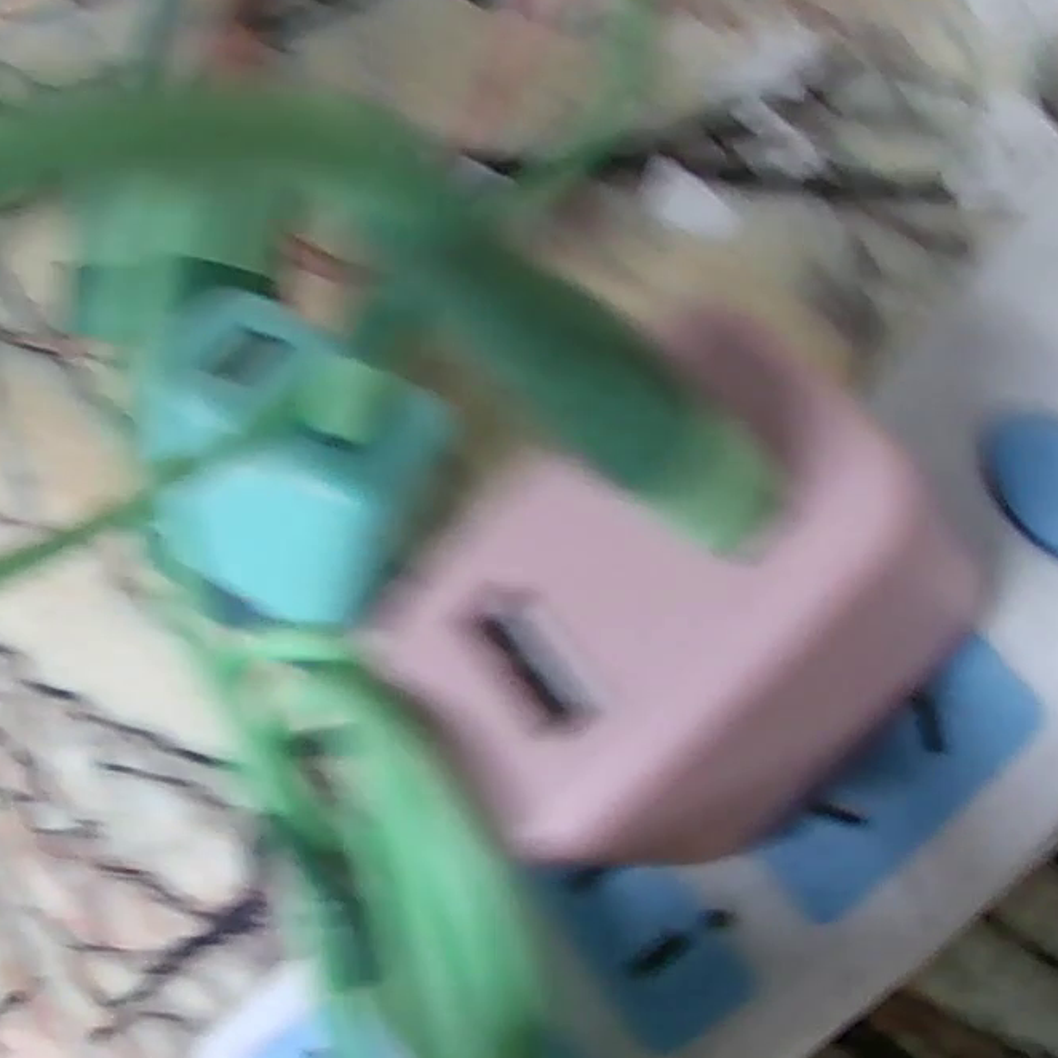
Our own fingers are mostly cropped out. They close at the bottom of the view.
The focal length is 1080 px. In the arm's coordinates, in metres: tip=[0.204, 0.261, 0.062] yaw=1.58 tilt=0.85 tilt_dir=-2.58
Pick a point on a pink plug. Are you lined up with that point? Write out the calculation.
Pink plug: pixel (667, 625)
Where the gripper would land if lowered vertically: (572, 983)
Error right in the image ≈ 0.027 m
Error up in the image ≈ 0.036 m
Image right, in the arm's axes = (cos(yaw), sin(yaw)) = (cos(1.58), sin(1.58)) = (-0.009, 1.000)
Image up, in the arm's axes = (-sin(yaw), cos(yaw)) = (-1.000, -0.009)
Move = error right * image right + error up * image up = 0.027 * (-0.009, 1.000) + 0.036 * (-1.000, -0.009) = (-0.036, 0.027) m
Target = tip + move = (0.204, 0.261) + (-0.036, 0.027) = (0.168, 0.288) m
Distance to move = sqrt((-0.036)^2 + 0.027^2) = 0.045 m
Lined up (within 0.02 m)? 0.045 >= 0.02, so no
